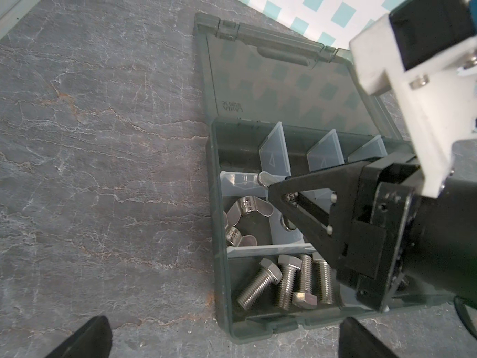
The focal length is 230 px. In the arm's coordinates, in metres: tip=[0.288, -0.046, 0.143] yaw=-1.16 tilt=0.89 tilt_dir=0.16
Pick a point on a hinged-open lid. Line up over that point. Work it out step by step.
Hinged-open lid: pixel (261, 83)
Going straight down, the gripper lands at: (176, 316)
Error right in the picture ≈ 0.105 m
Error up in the picture ≈ 0.292 m
Picture right, in the arm's axes = (cos(yaw), sin(yaw)) = (cos(-1.16), sin(-1.16)) = (0.399, -0.917)
Picture up, in the arm's axes = (-sin(yaw), cos(yaw)) = (0.917, 0.399)
Move = error right × picture right + error up × picture up = 0.105 × (0.399, -0.917) + 0.292 × (0.917, 0.399) = (0.310, 0.020) m
Goal = tip + move = (0.288, -0.046) + (0.310, 0.020) = (0.598, -0.026) m
Distance to move = √(0.310² + 0.020²) = 0.311 m
Lined up before the move (within 0.02 m)? 0.311 ≥ 0.02, so no
